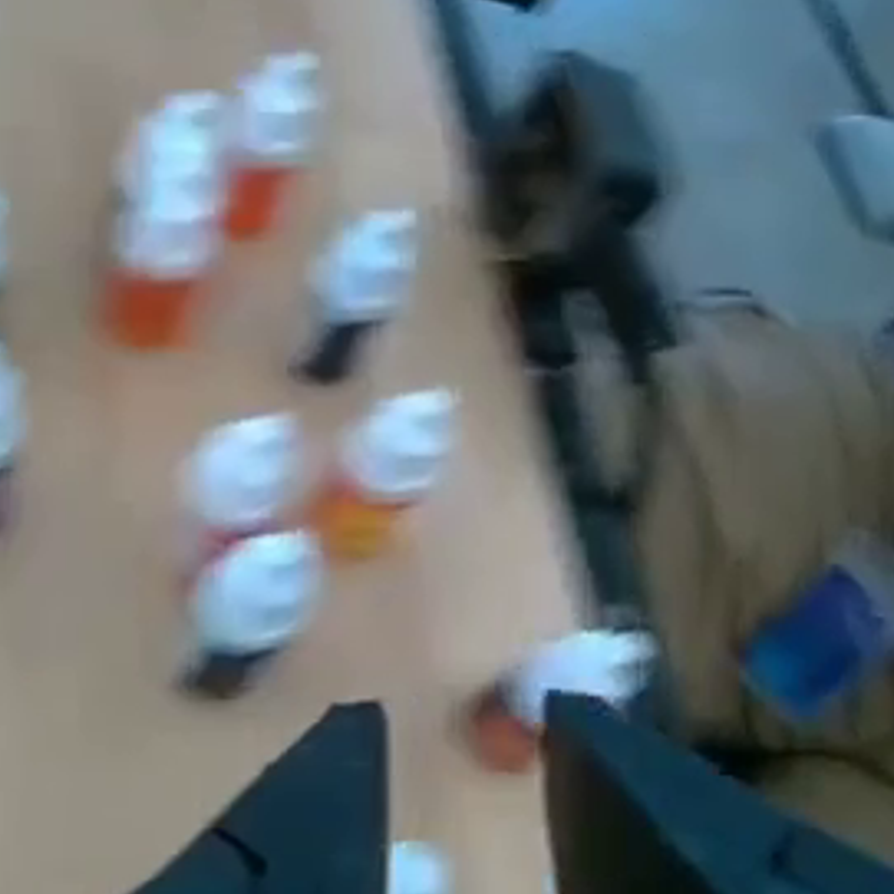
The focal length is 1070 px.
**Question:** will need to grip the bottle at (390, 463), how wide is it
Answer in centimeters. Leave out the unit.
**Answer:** 2.0

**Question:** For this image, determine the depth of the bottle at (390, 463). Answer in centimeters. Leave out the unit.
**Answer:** 21.2

